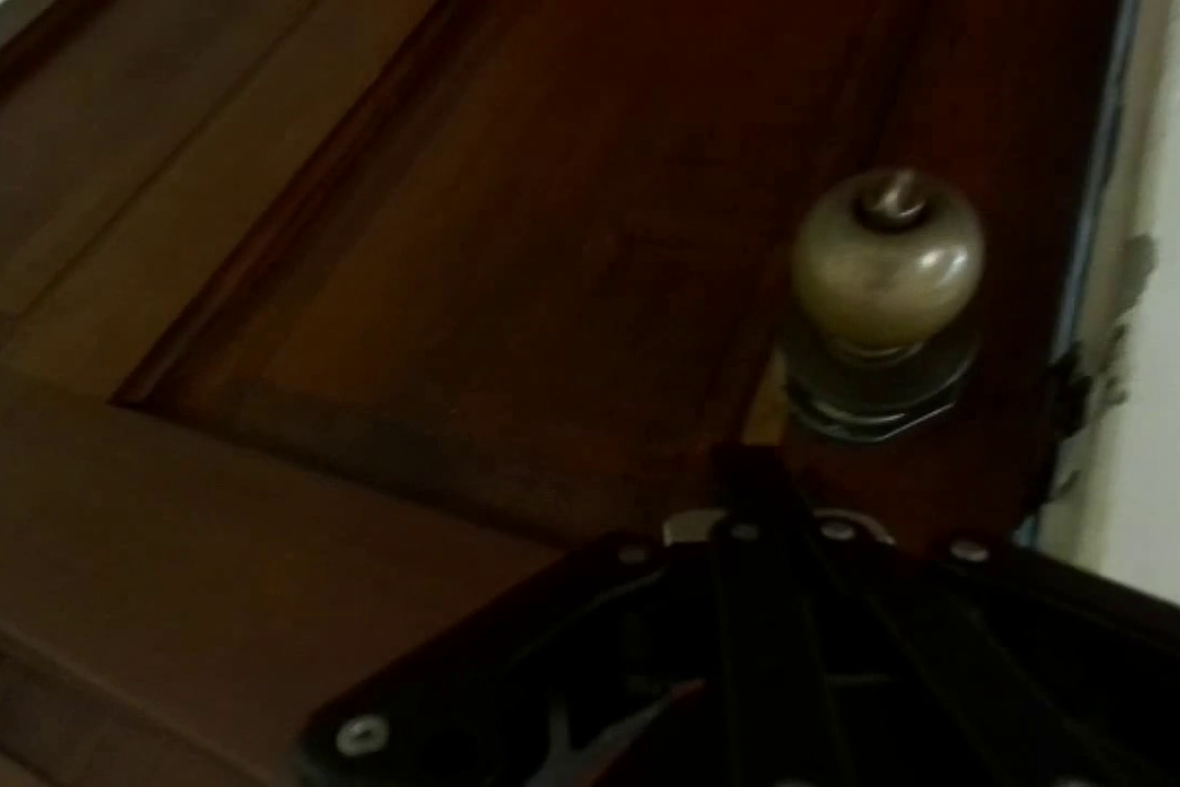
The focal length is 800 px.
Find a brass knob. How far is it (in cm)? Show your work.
Pixel: (888, 244)
Endpoints: (835, 186), (939, 330)
Apparent size = √((939 − 835)² + (330 − 186)²) = 178 px
Actual size ≈ 5.1 cm
Distance from the camera = focal length × actual size ÷ apparent size = 800 × 5.1 ÷ 178 = 22.9 cm
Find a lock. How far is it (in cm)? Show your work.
Pixel: (878, 342)
Endpoints: (791, 299), (963, 311)
Apparent size = √((963 − 791)² + (311 − 299)²) = 172 px
Actual size ≈ 4.8 cm
Distance from the camera = focal length × actual size ÷ apparent size = 800 × 4.8 ÷ 172 = 22.3 cm
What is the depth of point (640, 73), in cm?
44.1
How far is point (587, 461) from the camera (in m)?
0.308
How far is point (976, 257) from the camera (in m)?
0.224
